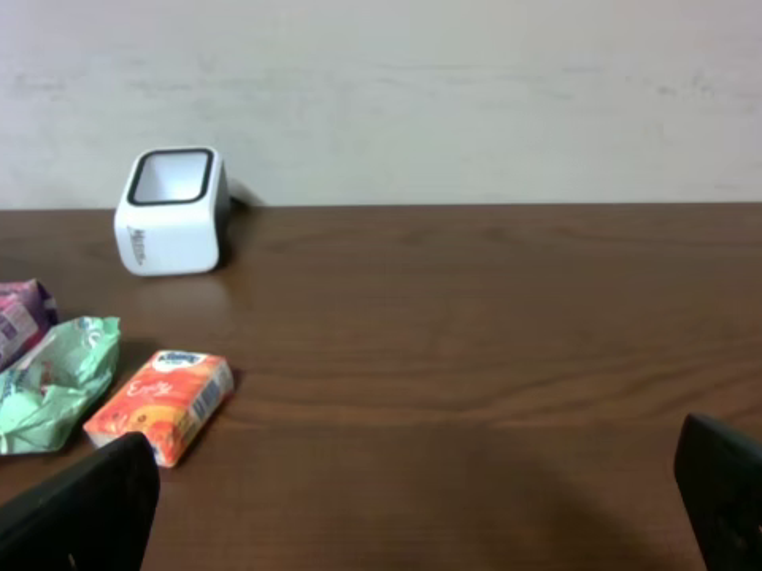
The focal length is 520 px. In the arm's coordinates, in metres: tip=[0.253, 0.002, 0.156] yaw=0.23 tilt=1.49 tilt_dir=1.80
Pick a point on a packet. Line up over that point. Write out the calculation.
Packet: at (19, 419)
Going straight down, the gripper lands: below the picture
Gap right in the picture: about -0.215 m
Gap up in the picture: about 0.141 m
Picture right, in the arm's axes = (cos(yaw), sin(yaw)) = (cos(0.23), sin(0.23)) = (0.974, 0.228)
Picture up, in the arm's axes = (-sin(yaw), cos(yaw)) = (-0.228, 0.974)
Move = gap right * picture right + gap up * picture up = -0.215 * (0.974, 0.228) + 0.141 * (-0.228, 0.974) = (-0.242, 0.088) m
Goal = tip + move = (0.253, 0.002) + (-0.242, 0.088) = (0.011, 0.090) m
Distance to move = sqrt((-0.242)^2 + 0.088^2) = 0.258 m
Lined up to begin with (within 0.02 m)? 0.258 >= 0.02, so no
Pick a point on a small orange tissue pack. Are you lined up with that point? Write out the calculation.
Small orange tissue pack: at (161, 406)
Going straight down, the gripper lands: below the picture
Gap right in the picture: about -0.143 m
Gap up in the picture: about 0.156 m
Picture right, in the arm's axes = (cos(yaw), sin(yaw)) = (cos(0.23), sin(0.23)) = (0.974, 0.228)
Picture up, in the arm's axes = (-sin(yaw), cos(yaw)) = (-0.228, 0.974)
Move = gap right * picture right + gap up * picture up = -0.143 * (0.974, 0.228) + 0.156 * (-0.228, 0.974) = (-0.175, 0.119) m
Goal = tip + move = (0.253, 0.002) + (-0.175, 0.119) = (0.078, 0.121) m
Distance to move = sqrt((-0.175)^2 + 0.119^2) = 0.212 m
Lined up (within 0.02 m)? 0.212 >= 0.02, so no
